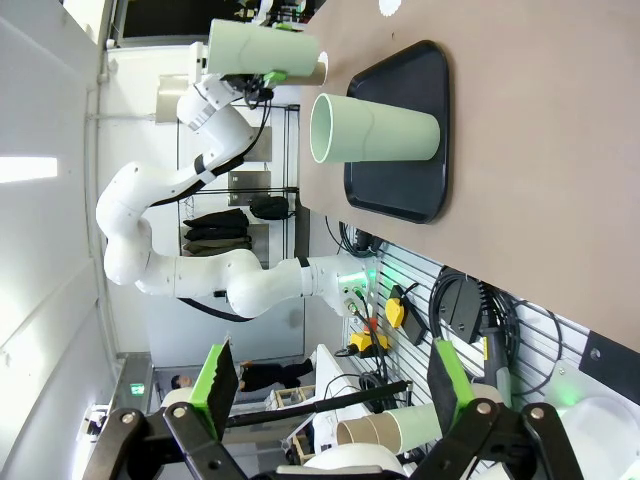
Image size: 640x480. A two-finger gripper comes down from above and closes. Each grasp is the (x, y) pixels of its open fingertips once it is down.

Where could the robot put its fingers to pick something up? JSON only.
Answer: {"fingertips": [[414, 40], [415, 65]]}

